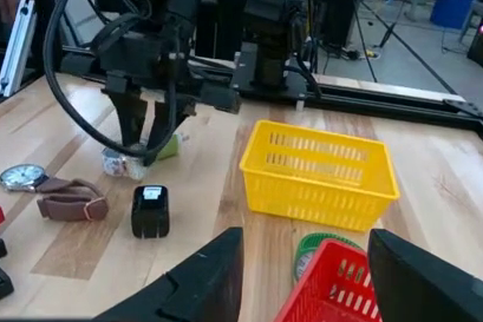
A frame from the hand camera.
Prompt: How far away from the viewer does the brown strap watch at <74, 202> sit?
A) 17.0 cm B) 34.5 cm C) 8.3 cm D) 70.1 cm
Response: B)

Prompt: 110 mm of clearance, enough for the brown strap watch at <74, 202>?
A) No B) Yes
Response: B)

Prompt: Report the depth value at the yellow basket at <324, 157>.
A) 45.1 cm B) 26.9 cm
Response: A)

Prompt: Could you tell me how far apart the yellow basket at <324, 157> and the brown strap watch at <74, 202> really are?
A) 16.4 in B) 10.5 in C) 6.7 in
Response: B)

